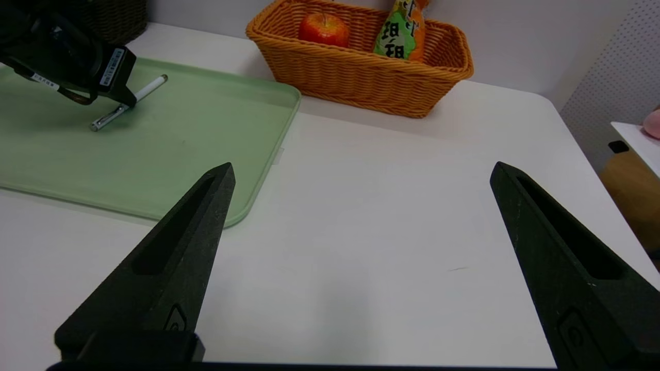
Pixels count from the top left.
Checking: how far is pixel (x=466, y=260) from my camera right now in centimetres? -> 30.6
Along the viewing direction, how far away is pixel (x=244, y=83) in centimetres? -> 47.8
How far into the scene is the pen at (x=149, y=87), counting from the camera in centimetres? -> 40.9
